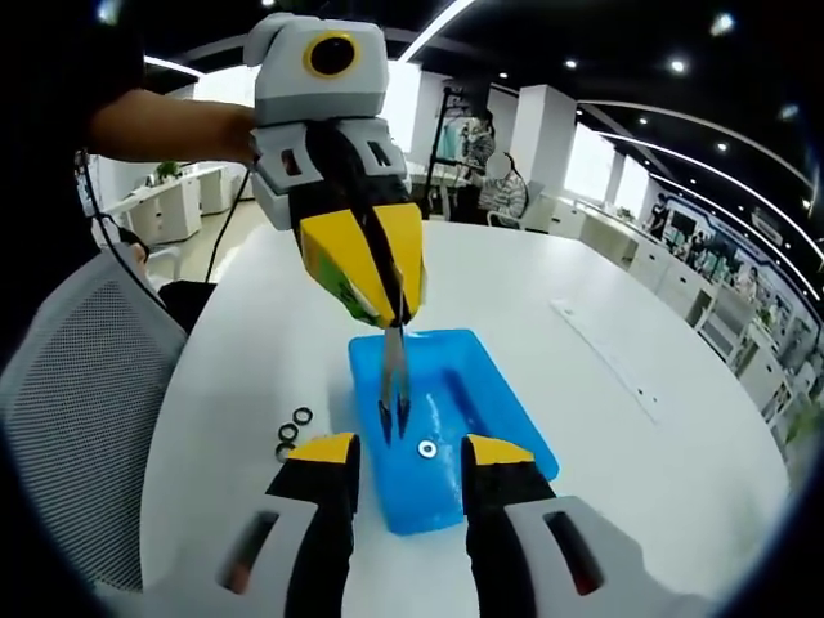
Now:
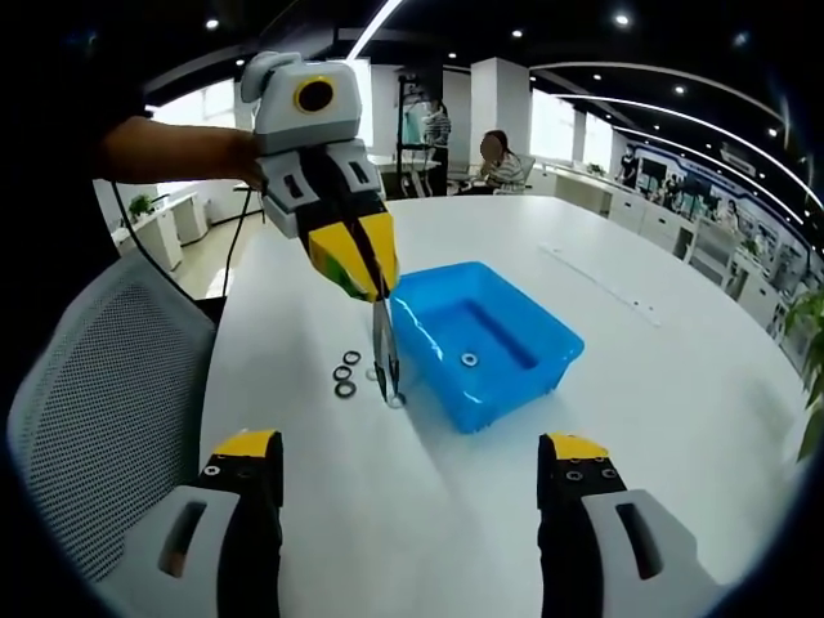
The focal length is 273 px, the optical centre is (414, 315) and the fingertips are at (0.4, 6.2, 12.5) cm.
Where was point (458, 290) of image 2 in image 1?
[441, 358]
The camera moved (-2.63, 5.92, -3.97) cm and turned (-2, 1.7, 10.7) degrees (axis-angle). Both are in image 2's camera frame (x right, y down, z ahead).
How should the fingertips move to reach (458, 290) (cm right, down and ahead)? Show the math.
Match in image 1: (441, 358)
Lens distortion: small
Without the rotation = (441, 358) rotated by (2, -1.7, -10.7) degrees = (439, 343)
Disparity in y = 343 − 290 = 53 px
Pixels from centre = 343 − 315 = 28 px
Depth = (focal length × move down − pixels from centre × move ahead) ÷ disparity = (273 × 5.92 − 28 × (-3.97)) ÷ 53 = (1616.16 − (-111.16)) ÷ 53 = 1727.32 ÷ 53 = 32.6 cm
Right of the camera = (x − centre x) × depth ÷ focal length = (458 − 414) × 32.6 ÷ 273 = 5.3 cm
Down from the camera = (y − centre y) × depth ÷ focal length = (290 − 315) × 32.6 ÷ 273 = -3.0 cm
Offset = (right, down, depth) − fingertips = (5.3, -3.0, 32.6) − (0.4, 6.2, 12.5) = (4.9, -9.2, 20.1) cm
Between the fingers? no
